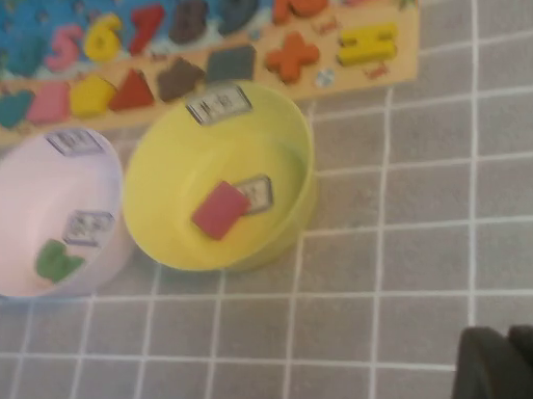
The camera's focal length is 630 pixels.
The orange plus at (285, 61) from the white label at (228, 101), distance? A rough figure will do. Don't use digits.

Two inches.

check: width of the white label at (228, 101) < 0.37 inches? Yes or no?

No.

